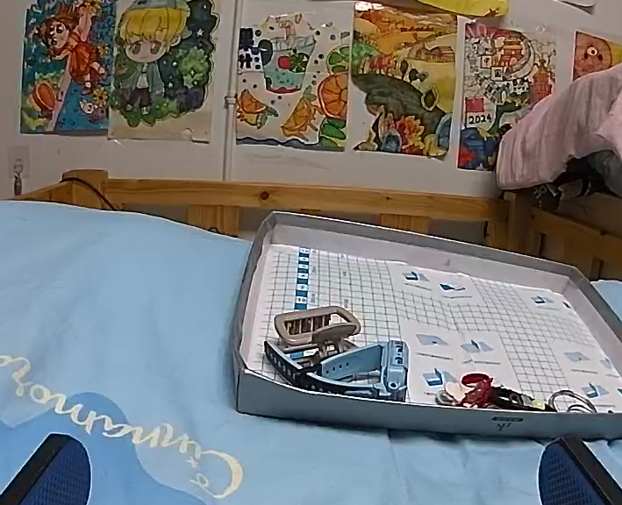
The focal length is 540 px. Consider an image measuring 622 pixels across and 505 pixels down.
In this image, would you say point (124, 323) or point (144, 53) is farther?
point (144, 53)

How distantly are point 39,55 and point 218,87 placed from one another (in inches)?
18.97

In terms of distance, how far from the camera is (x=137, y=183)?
48.70 inches

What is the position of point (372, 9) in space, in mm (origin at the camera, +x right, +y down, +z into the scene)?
(146, -588, 1205)

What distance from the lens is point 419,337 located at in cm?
44.2

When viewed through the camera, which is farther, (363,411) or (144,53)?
(144,53)

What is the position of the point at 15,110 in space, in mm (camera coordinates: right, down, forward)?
(-755, -373, 1207)

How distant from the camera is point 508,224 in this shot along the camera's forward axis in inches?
50.09

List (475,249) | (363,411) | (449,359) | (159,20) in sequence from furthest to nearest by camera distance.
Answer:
(159,20) → (475,249) → (449,359) → (363,411)

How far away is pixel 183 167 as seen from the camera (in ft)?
4.168

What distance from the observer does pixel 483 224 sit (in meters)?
1.302

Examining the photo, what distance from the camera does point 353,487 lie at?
29.1 centimetres

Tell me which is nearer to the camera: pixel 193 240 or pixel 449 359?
pixel 449 359

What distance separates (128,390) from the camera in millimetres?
321

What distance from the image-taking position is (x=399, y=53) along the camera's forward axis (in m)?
1.233

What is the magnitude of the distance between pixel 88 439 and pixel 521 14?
136.4 cm

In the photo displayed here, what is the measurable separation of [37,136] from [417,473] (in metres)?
1.267

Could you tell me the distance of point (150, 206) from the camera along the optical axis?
4.079ft

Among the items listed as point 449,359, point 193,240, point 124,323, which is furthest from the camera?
point 193,240

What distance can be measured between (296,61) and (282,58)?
0.034m

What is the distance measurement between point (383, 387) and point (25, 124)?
1.245 metres

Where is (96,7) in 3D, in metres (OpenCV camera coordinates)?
(-0.527, -0.611, 1.162)

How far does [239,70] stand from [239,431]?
105.7 cm
